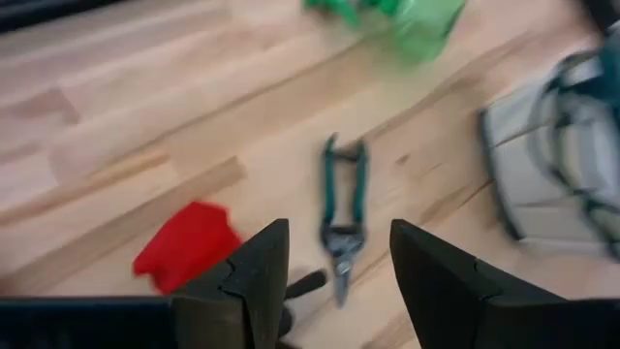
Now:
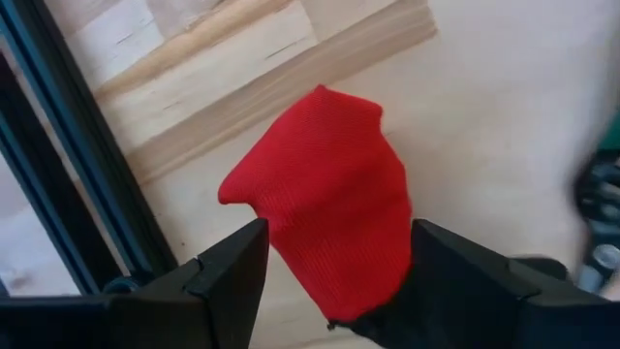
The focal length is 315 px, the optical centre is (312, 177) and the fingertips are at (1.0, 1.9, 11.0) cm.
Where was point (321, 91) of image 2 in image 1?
[194, 204]
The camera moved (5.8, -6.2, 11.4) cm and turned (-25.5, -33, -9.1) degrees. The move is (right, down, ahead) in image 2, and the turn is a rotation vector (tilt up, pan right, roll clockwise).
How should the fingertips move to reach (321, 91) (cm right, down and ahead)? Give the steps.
In image 1: (194, 204)
Lens distortion: small
With the camera's turn undone = (194, 204) rotated by (25.5, 33, 9.1) degrees = (392, 52)
Parallax in x = 392 - 321 = 71 px
Pixels from centre = 392 - 312 = 80 px
Depth = (focal length × move right - pixels from centre × move ahead) / parallax = (315 × 5.8 - 80 × 11.4) / 71 = (1827 - 912) / 71 = 915 / 71 = 12.9 cm
Right of the camera = (x - centre x) × depth / focal length = (321 - 312) × 12.9 / 315 = 0.4 cm
Down from the camera = (y - centre y) × depth / focal length = (91 - 177) × 12.9 / 315 = -3.5 cm
Offset = (right, down, depth) - fingertips = (0.4, -3.5, 12.9) - (1.0, 1.9, 11.0) = (-0.6, -5.4, 1.9) cm
If I closed now, would that point be between the fingertips? no
